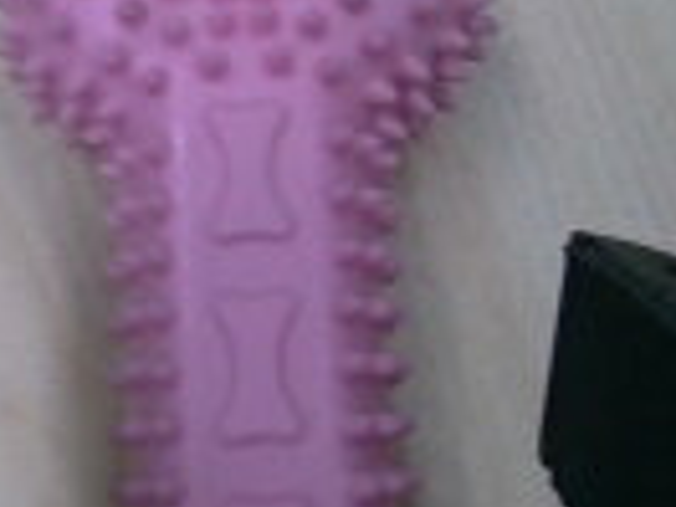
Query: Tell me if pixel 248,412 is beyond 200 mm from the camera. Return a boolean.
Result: false
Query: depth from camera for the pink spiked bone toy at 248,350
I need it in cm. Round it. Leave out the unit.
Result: 12
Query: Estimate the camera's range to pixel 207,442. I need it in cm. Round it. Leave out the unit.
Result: 11
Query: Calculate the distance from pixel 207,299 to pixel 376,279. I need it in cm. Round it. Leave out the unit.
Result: 2
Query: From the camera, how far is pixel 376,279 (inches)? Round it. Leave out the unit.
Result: 5
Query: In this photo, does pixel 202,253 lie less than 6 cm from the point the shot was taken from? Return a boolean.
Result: false
